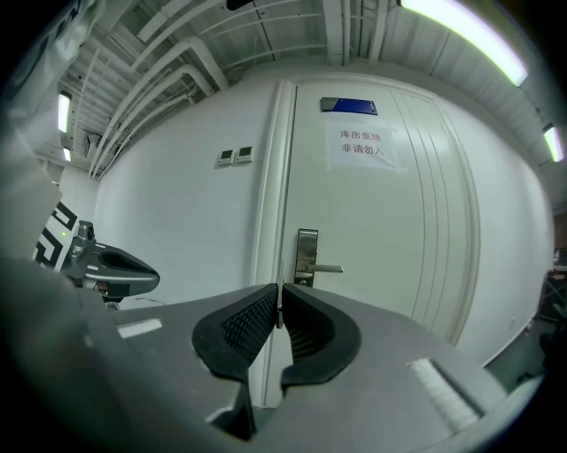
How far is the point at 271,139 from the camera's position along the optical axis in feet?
1.752

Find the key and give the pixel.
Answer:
(280, 306)

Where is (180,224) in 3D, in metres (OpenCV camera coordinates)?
(-0.574, 0.002, 0.633)

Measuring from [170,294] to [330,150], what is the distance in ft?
3.750

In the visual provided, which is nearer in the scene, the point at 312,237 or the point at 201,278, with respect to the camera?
the point at 312,237

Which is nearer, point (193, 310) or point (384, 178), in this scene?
point (193, 310)

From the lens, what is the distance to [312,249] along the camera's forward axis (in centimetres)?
45.2

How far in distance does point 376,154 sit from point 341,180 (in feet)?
0.652

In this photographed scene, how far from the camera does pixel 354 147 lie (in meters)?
0.463

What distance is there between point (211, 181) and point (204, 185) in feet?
0.163

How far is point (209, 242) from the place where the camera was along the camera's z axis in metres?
0.569

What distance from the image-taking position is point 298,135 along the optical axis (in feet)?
1.723

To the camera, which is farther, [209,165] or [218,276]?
[209,165]

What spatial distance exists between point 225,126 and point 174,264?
2.782 ft

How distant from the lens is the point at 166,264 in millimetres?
636

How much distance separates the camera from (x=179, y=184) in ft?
2.220

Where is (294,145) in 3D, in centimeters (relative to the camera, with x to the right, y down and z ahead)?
(4.6, -33.6, 52.3)

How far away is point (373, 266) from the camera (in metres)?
0.407
